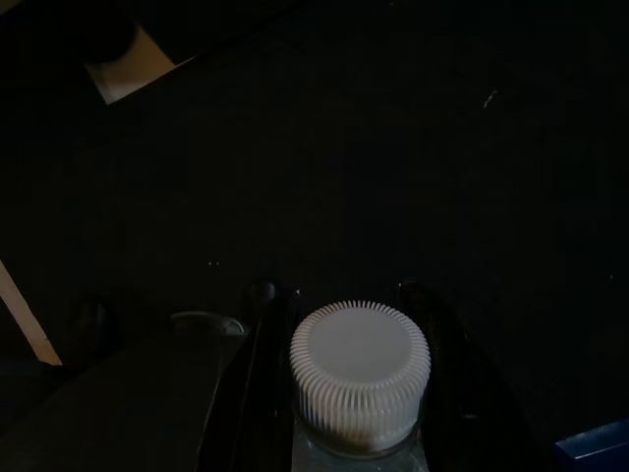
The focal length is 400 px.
> distance from camera to the spot at pixel (359, 434)?
6.6 cm.
> What's the distance between the spot at pixel (181, 111) and the spot at pixel (370, 107)?
30.7 cm.
> The spot at pixel (436, 280) is how far from the camera?
61.5 cm.
> Checking: how far is the spot at pixel (504, 156) from my camera right now?
60.2 cm.
> How far would I have to move to get from the spot at pixel (436, 280) to the spot at pixel (359, 434) in a straight line?
58.0 cm.
> The spot at pixel (281, 204) — depth?
63.3 cm.
> Say the depth of the spot at pixel (370, 107).
61.8 cm.
> The spot at pixel (181, 111) — depth?
64.9 cm.
